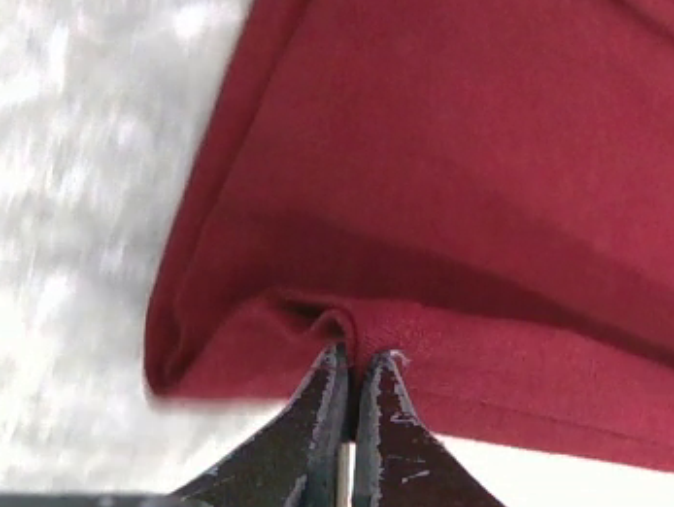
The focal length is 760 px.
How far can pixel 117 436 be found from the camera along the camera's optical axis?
0.733 ft

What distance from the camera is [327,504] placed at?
0.257ft

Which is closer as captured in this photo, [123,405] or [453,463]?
[453,463]

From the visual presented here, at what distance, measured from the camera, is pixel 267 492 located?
8.1cm

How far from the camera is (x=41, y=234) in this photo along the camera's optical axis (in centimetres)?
19.0

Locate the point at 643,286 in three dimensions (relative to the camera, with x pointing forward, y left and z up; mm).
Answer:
(272, -113, -12)

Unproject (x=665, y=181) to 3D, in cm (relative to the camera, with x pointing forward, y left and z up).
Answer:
(25.2, -11.2, 2.4)

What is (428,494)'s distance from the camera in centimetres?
8.0

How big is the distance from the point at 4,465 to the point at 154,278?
0.069 meters

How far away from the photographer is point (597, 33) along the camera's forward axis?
0.217 metres

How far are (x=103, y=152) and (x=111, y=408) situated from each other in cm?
7.6

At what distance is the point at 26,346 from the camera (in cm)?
20.1

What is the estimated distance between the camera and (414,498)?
0.259 feet

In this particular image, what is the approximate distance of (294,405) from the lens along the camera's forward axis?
112mm

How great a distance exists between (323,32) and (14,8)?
0.068 m

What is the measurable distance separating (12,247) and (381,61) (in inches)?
4.02

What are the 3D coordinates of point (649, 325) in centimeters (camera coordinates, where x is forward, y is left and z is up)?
(28.2, -12.0, -2.8)

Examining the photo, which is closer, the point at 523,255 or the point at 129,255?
the point at 129,255

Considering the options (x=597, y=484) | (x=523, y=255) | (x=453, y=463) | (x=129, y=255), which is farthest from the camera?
(x=597, y=484)

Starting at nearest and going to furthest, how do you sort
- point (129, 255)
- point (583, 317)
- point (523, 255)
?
point (129, 255) → point (523, 255) → point (583, 317)

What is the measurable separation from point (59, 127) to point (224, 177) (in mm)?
40

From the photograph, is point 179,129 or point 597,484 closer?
point 179,129

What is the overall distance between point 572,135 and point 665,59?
38 millimetres
